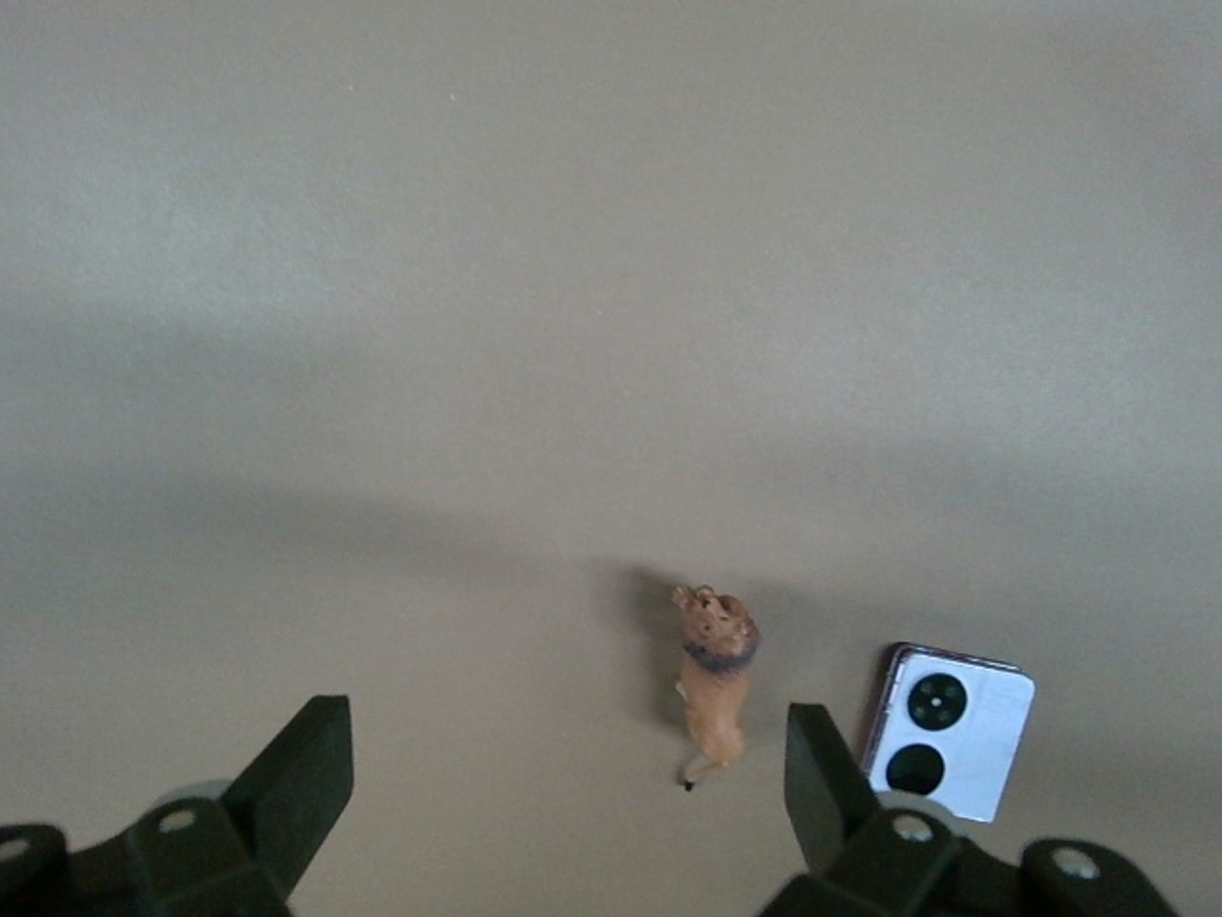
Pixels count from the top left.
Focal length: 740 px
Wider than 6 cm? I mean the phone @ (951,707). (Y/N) Y
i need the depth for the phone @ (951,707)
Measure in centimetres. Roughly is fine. about 38 cm
